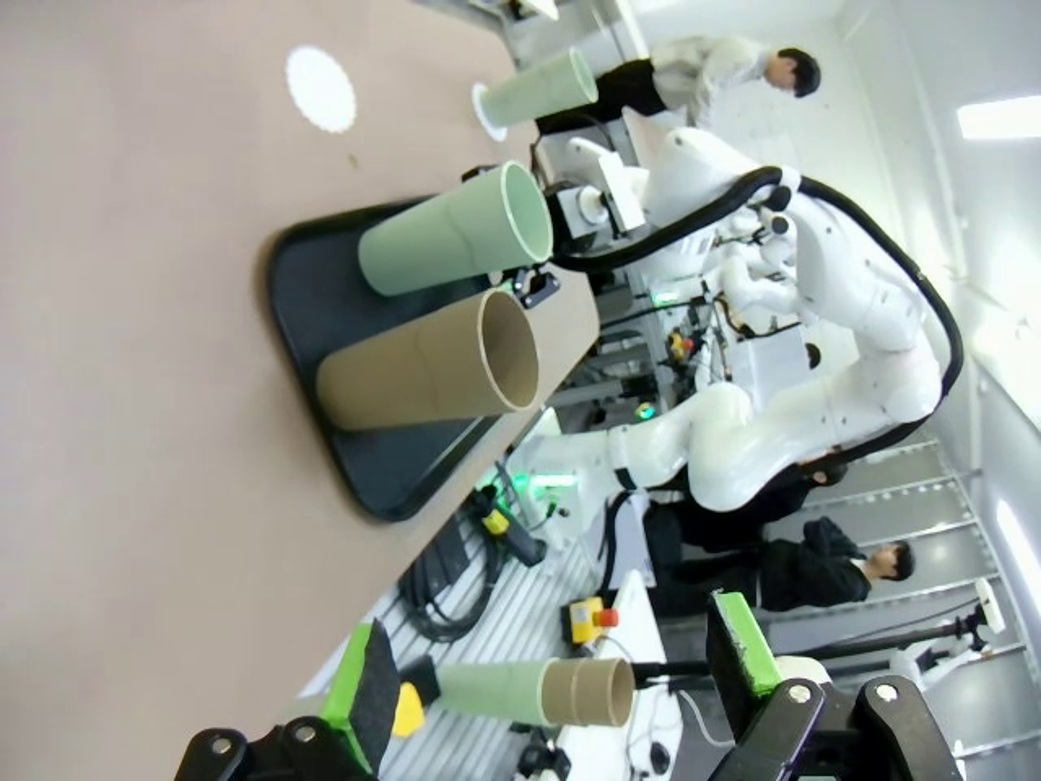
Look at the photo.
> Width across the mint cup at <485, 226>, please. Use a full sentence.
The width across the mint cup at <485, 226> works out to 6.9 cm.
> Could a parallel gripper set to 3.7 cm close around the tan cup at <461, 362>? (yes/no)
no
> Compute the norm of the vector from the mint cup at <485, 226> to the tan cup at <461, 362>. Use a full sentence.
The direct distance between the mint cup at <485, 226> and the tan cup at <461, 362> works out to 13.0 cm.
